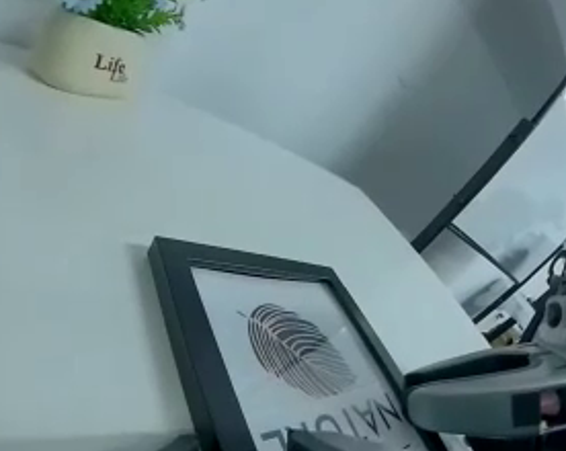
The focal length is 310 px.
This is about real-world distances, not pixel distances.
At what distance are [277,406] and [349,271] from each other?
22.1cm

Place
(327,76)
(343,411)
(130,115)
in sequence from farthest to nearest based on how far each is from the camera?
(327,76)
(130,115)
(343,411)

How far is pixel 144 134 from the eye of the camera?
11.83 inches

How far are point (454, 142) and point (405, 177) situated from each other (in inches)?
8.90

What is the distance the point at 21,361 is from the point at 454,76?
1143mm

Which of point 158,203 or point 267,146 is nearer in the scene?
point 158,203

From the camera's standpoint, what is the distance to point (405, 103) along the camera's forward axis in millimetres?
894

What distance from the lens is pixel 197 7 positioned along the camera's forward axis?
53.3 centimetres

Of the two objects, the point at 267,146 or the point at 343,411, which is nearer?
the point at 343,411

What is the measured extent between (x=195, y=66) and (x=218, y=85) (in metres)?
0.07

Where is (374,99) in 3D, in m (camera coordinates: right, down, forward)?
(0.252, -0.350, 0.847)

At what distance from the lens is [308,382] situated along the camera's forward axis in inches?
5.21

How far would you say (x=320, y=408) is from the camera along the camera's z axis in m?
0.12

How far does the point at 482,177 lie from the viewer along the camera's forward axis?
29.34 inches

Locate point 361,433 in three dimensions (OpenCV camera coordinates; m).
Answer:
(0.041, 0.097, 0.126)

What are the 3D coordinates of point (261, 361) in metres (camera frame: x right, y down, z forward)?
(-0.009, 0.060, 0.127)

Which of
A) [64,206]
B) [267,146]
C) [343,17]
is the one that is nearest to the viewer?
[64,206]

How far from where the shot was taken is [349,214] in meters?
0.52

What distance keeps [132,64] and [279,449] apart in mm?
399

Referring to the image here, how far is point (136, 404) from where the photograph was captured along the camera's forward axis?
94mm

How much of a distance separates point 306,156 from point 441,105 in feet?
1.59

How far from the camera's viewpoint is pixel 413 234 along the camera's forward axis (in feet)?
4.39

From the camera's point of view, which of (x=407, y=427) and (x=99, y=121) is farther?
(x=99, y=121)
